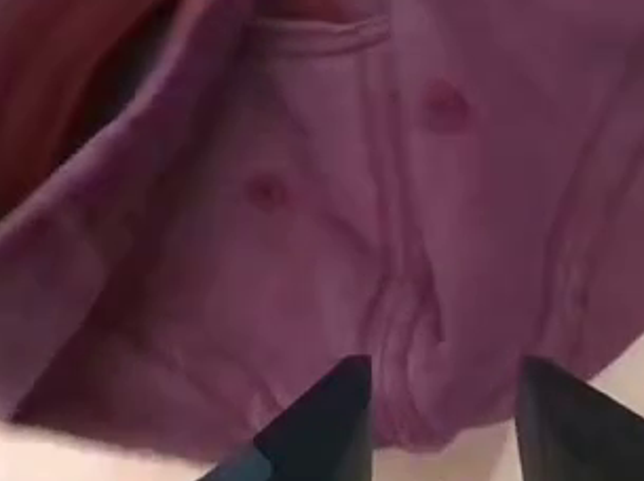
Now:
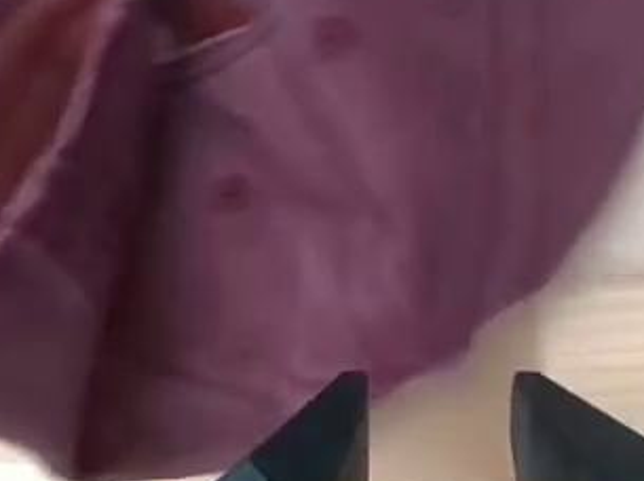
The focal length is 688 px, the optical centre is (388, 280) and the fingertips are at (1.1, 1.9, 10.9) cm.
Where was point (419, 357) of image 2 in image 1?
[404, 436]
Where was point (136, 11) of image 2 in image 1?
out of view
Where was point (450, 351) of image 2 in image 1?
[433, 439]
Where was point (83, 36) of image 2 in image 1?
out of view
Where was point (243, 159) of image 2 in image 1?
[287, 157]
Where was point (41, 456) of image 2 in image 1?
out of view
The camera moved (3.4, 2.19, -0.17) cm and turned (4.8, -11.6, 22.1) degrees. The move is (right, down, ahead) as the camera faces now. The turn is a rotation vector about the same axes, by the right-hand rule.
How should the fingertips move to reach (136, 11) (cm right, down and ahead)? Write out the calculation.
Same point in image 1: out of view, so can't triangulate
Depth ≈ 15.1 cm
Right of the camera = (x − centre x) × depth ÷ focal length = (136 − 388) × 15.1 ÷ 688 = -5.5 cm
Down from the camera = (y − centre y) × depth ÷ focal length = (11 − 280) × 15.1 ÷ 688 = -5.9 cm
From the fingertips = (right, down, depth) − fingertips = (-5.5, -5.9, 15.1) − (1.1, 1.9, 10.9) = (-6.6, -7.8, 4.2) cm
Between the fingers? no
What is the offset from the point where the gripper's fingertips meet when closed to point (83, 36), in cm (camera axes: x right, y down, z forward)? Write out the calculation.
Same point in image 1: out of view, so can't triangulate
Depth ≈ 15.2 cm
Right of the camera = (x − centre x) × depth ÷ focal length = (83 − 388) × 15.2 ÷ 688 = -6.7 cm
Down from the camera = (y − centre y) × depth ÷ focal length = (36 − 280) × 15.2 ÷ 688 = -5.4 cm
From the fingertips = (right, down, depth) − fingertips = (-6.7, -5.4, 15.2) − (1.1, 1.9, 10.9) = (-7.8, -7.3, 4.3) cm
Between the fingers? no
